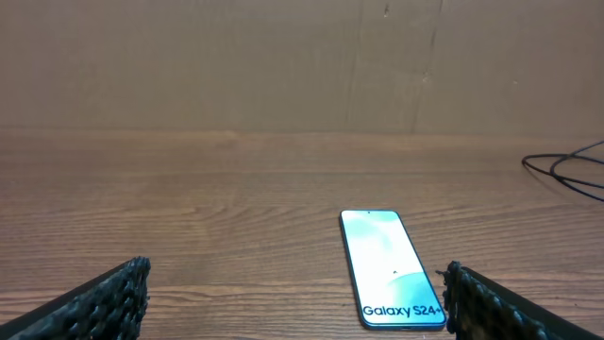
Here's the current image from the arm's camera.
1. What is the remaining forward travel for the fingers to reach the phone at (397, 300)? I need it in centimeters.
About 12.9 centimetres
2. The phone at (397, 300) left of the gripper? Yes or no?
No
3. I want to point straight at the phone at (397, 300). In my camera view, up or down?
Down
